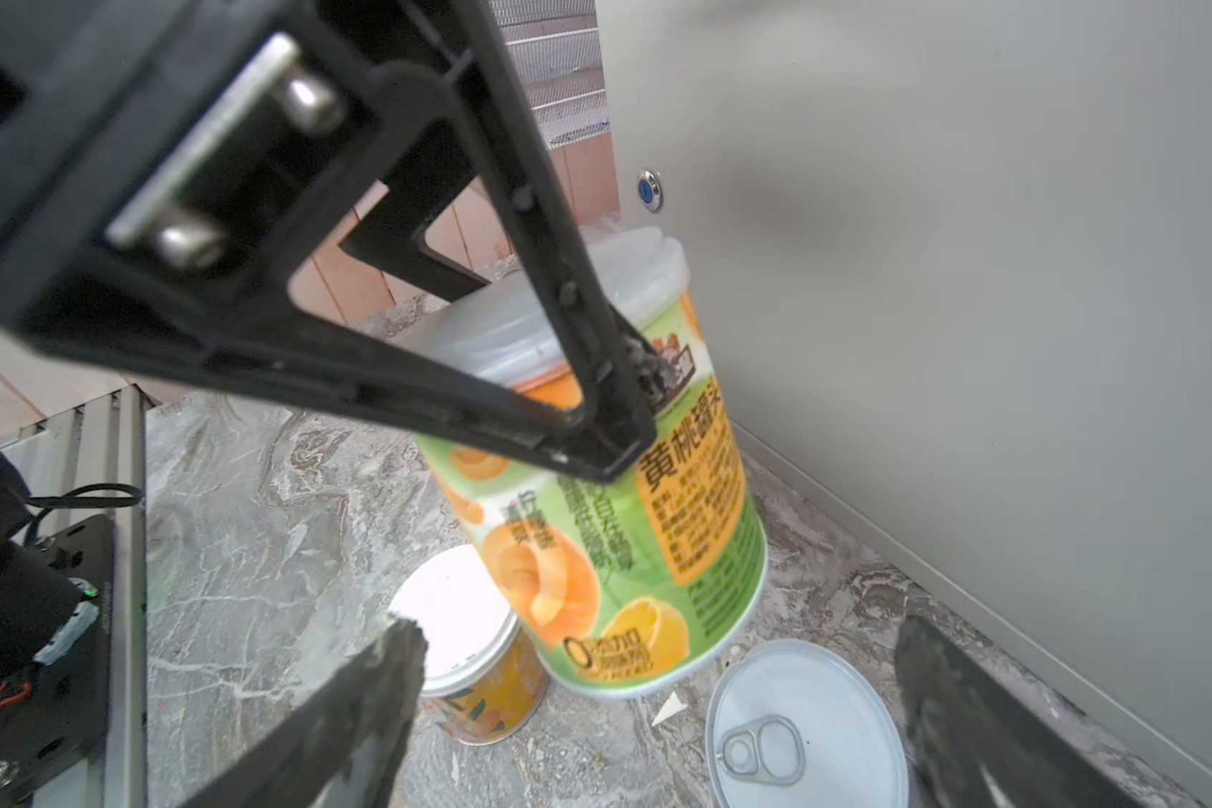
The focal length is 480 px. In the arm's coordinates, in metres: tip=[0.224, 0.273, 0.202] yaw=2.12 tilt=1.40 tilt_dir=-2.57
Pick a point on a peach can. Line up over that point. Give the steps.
Peach can: at (618, 544)
Going straight down, the gripper lands at: (659, 697)
Gap right in the image ≈ -0.005 m
Gap up in the image ≈ 0.015 m
Image right, in the arm's axes = (cos(yaw), sin(yaw)) = (cos(2.12), sin(2.12)) = (-0.522, 0.853)
Image up, in the arm's axes = (-sin(yaw), cos(yaw)) = (-0.853, -0.522)
Move = gap right × image right + gap up × image up = -0.005 × (-0.522, 0.853) + 0.015 × (-0.853, -0.522) = (-0.010, -0.012) m
Target = tip + move = (0.224, 0.273) + (-0.010, -0.012) = (0.214, 0.261) m
Distance to move = √((-0.010)² + (-0.012)²) = 0.016 m
Already lined up (within 0.02 m)? 0.016 < 0.02, so yes
